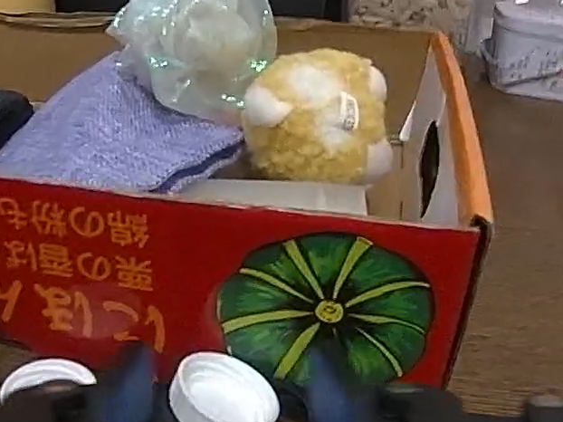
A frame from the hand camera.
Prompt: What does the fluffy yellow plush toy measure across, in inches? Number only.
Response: 2.1

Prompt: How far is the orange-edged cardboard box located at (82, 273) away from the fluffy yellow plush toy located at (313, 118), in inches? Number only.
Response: 3.8

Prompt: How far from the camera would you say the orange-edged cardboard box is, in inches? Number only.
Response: 7.6

